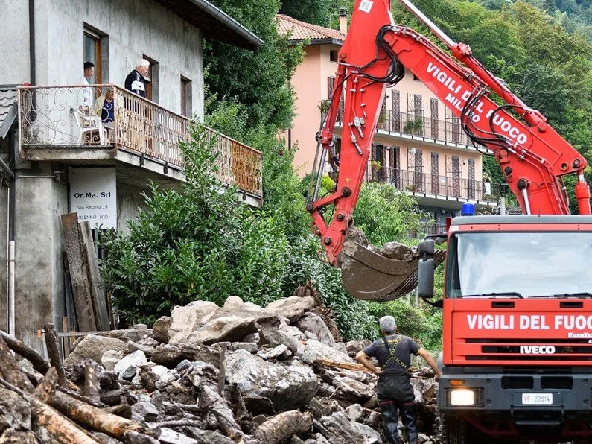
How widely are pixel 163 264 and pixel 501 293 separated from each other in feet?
39.5

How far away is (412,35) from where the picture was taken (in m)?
22.4

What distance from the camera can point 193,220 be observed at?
26.6 m

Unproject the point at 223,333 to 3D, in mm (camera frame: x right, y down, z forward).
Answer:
(-1024, 1578, 19737)

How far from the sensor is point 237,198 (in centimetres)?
2799

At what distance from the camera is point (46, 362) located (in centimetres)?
1502

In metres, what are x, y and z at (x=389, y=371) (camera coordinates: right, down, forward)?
(1.16, 1.86, 17.29)

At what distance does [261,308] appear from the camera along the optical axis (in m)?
22.3

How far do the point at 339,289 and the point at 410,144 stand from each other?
1803 inches

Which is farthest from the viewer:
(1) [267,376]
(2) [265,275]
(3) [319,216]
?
(2) [265,275]

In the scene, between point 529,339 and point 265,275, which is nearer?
point 529,339

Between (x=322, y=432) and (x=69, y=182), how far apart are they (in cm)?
945

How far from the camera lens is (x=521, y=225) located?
15128 mm

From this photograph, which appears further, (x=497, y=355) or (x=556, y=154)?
(x=556, y=154)

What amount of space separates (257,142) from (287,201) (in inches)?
81.4

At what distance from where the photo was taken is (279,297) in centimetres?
2744

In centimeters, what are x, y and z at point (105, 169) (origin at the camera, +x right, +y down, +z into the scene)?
(-354, -97, 2585)

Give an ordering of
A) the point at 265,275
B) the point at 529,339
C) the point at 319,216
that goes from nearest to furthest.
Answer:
the point at 529,339
the point at 319,216
the point at 265,275

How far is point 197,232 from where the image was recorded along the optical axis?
1044 inches

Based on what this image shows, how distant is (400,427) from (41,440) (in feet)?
26.3

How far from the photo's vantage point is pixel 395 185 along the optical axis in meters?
73.3

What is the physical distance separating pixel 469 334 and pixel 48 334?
14.7 feet

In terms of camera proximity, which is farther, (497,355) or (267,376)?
(267,376)
